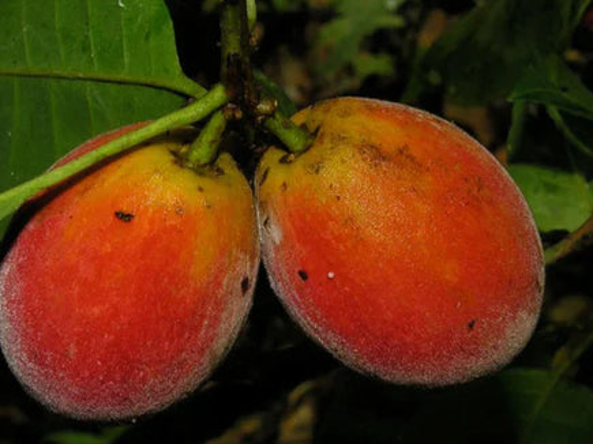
### How far should the jaws open to grab the pouteria fruit at [127, 282]? Use a full sentence.
A grasp on the pouteria fruit at [127, 282] requires a jaw opening of about 39 millimeters.

### How far should the jaws open to grab the fruit stem at [206, 142]? Use a full sentence.
A grasp on the fruit stem at [206, 142] requires a jaw opening of about 4 millimeters.

### Let me know the length of the fruit stem at [206, 142]. Use a full sentence.
At its longest, the fruit stem at [206, 142] measures roughly 14 millimeters.

